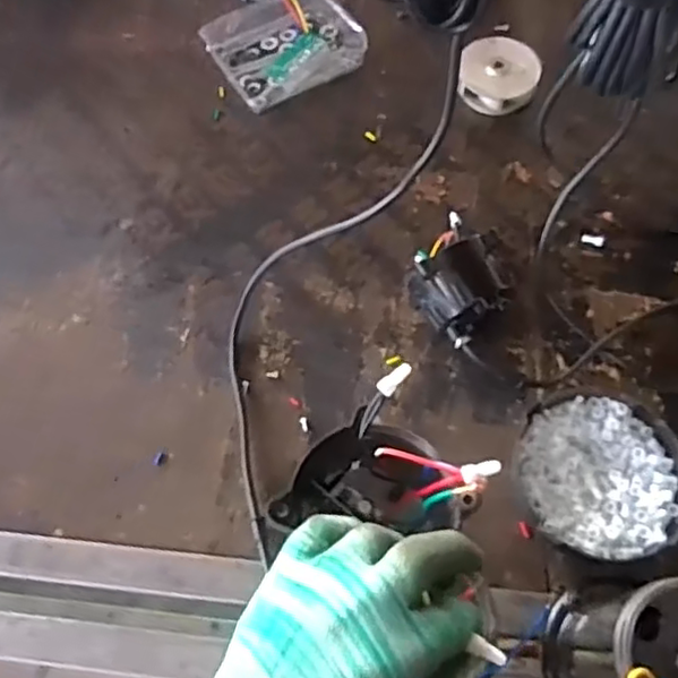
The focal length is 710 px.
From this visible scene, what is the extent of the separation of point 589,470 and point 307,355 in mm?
283

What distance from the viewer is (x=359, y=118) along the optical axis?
83.0 cm

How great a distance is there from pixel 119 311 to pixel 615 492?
0.51 meters

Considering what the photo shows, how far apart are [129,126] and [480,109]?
41.7cm

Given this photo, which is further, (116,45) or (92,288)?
(116,45)

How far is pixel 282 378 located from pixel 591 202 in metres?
0.38

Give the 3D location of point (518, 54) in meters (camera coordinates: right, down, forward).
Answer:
(0.211, -0.334, 0.809)

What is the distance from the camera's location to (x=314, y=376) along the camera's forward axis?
27.81 inches

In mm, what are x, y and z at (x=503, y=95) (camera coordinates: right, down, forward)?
(191, -283, 805)

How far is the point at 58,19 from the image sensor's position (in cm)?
93.2

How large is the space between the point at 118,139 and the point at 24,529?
17.18 inches

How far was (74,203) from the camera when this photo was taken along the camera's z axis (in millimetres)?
792

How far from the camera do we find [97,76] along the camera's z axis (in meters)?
0.88

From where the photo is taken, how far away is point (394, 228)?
771 millimetres

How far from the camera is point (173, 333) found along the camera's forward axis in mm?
726

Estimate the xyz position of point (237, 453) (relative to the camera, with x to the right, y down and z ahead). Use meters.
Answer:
(-0.095, 0.106, 0.675)

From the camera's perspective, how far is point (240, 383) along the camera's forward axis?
0.70 m

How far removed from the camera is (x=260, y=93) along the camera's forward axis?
829 millimetres

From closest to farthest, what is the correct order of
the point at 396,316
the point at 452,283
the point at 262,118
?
the point at 452,283 < the point at 396,316 < the point at 262,118

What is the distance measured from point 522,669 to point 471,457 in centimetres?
18.0

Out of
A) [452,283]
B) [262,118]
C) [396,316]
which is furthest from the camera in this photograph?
[262,118]

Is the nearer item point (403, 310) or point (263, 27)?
point (403, 310)
